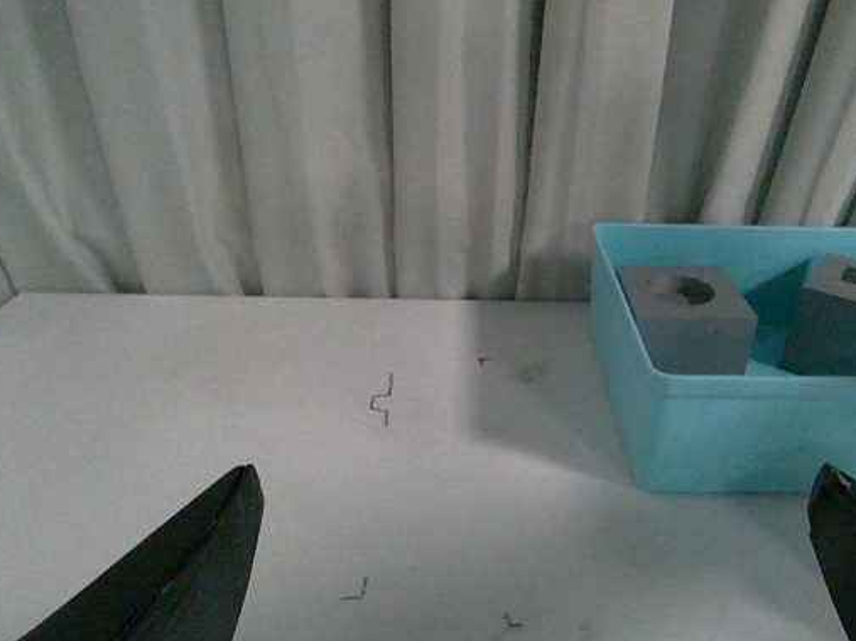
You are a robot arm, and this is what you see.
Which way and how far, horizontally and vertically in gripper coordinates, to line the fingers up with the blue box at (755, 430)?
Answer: Right 0.175 m; down 0.194 m.
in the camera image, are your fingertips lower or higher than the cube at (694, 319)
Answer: Lower.
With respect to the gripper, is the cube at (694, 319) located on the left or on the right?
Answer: Right.
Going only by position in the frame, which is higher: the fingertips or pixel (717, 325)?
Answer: Pixel (717, 325).
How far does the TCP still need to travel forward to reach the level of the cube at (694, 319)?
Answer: 0.350 m.
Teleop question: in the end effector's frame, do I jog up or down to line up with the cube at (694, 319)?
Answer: Down.
